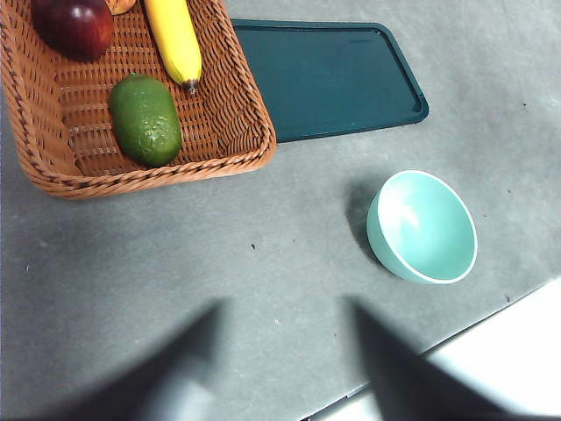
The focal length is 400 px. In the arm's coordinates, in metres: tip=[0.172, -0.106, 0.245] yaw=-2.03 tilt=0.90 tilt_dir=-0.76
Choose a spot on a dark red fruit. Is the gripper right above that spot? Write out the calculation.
Dark red fruit: at (74, 24)
Going straight down, the gripper lands at: (187, 379)
Error right in the picture ≈ -0.131 m
Error up in the picture ≈ 0.258 m
Picture right, in the arm's axes = (cos(yaw), sin(yaw)) = (cos(-2.03), sin(-2.03)) = (-0.443, -0.896)
Picture up, in the arm's axes = (-sin(yaw), cos(yaw)) = (0.896, -0.443)
Move = error right × picture right + error up × picture up = -0.131 × (-0.443, -0.896) + 0.258 × (0.896, -0.443) = (0.289, 0.003) m
Goal = tip + move = (0.172, -0.106) + (0.289, 0.003) = (0.461, -0.103) m
Distance to move = √(0.289² + 0.003²) = 0.289 m
Lined up (within 0.02 m)? 0.289 ≥ 0.02, so no
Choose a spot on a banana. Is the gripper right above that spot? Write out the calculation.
Banana: at (173, 37)
Going straight down, the gripper lands at: (187, 379)
Error right in the picture ≈ -0.054 m
Error up in the picture ≈ 0.289 m
Picture right, in the arm's axes = (cos(yaw), sin(yaw)) = (cos(-2.03), sin(-2.03)) = (-0.443, -0.896)
Picture up, in the arm's axes = (-sin(yaw), cos(yaw)) = (0.896, -0.443)
Move = error right × picture right + error up × picture up = -0.054 × (-0.443, -0.896) + 0.289 × (0.896, -0.443) = (0.283, -0.080) m
Goal = tip + move = (0.172, -0.106) + (0.283, -0.080) = (0.455, -0.186) m
Distance to move = √(0.283² + (-0.080)²) = 0.294 m
Lined up (within 0.02 m)? 0.294 ≥ 0.02, so no
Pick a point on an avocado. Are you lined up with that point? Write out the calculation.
Avocado: at (146, 119)
Going straight down, the gripper lands at: (187, 379)
Error right in the picture ≈ -0.063 m
Error up in the picture ≈ 0.181 m
Picture right, in the arm's axes = (cos(yaw), sin(yaw)) = (cos(-2.03), sin(-2.03)) = (-0.443, -0.896)
Picture up, in the arm's axes = (-sin(yaw), cos(yaw)) = (0.896, -0.443)
Move = error right × picture right + error up × picture up = -0.063 × (-0.443, -0.896) + 0.181 × (0.896, -0.443) = (0.190, -0.024) m
Goal = tip + move = (0.172, -0.106) + (0.190, -0.024) = (0.362, -0.130) m
Distance to move = √(0.190² + (-0.024)²) = 0.192 m
Lined up (within 0.02 m)? 0.192 ≥ 0.02, so no
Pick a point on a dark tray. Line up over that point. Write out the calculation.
Dark tray: at (329, 78)
Going straight down, the gripper lands at: (187, 379)
Error right in the picture ≈ 0.133 m
Error up in the picture ≈ 0.353 m
Picture right, in the arm's axes = (cos(yaw), sin(yaw)) = (cos(-2.03), sin(-2.03)) = (-0.443, -0.896)
Picture up, in the arm's axes = (-sin(yaw), cos(yaw)) = (0.896, -0.443)
Move = error right × picture right + error up × picture up = 0.133 × (-0.443, -0.896) + 0.353 × (0.896, -0.443) = (0.257, -0.276) m
Goal = tip + move = (0.172, -0.106) + (0.257, -0.276) = (0.429, -0.382) m
Distance to move = √(0.257² + (-0.276)²) = 0.377 m
Lined up before moving (within 0.02 m)? 0.377 ≥ 0.02, so no
